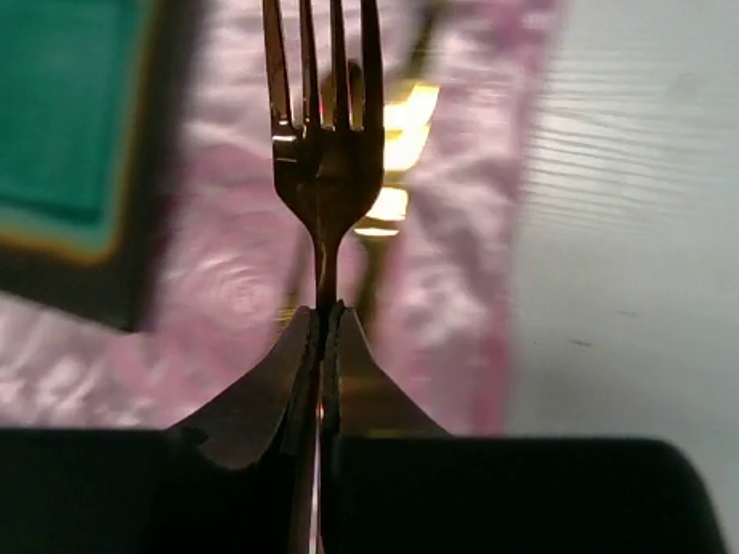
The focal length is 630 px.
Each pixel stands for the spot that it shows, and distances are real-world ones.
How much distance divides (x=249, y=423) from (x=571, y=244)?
207 millimetres

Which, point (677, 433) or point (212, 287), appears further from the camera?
point (212, 287)

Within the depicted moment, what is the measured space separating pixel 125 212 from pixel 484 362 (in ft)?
0.613

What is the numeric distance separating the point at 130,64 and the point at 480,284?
0.199 m

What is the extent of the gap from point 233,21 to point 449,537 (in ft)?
0.984

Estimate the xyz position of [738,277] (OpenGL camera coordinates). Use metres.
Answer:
(0.141, 0.000, -0.242)

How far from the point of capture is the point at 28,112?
325mm

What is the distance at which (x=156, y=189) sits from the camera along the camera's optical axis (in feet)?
1.015

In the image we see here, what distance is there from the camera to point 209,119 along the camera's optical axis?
29.8 cm

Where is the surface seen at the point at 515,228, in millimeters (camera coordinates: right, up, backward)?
(61, 21, -263)

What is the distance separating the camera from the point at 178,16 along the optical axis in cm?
29.7

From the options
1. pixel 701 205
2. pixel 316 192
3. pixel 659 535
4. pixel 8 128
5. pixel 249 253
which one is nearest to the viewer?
pixel 659 535

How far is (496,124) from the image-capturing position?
25.5 cm

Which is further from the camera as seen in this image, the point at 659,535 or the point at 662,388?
the point at 662,388

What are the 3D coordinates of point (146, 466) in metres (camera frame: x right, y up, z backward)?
(-0.012, -0.010, -0.033)

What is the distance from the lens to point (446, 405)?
0.273 meters

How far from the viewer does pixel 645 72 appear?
0.246 metres

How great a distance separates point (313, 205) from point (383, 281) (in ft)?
0.469

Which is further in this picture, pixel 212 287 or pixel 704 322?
pixel 212 287

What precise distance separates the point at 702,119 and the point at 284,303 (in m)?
0.191

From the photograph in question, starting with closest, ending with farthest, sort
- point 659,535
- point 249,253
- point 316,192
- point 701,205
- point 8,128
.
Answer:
point 659,535 → point 316,192 → point 701,205 → point 249,253 → point 8,128

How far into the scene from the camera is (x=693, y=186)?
24.4cm

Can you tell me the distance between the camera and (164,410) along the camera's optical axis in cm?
31.4
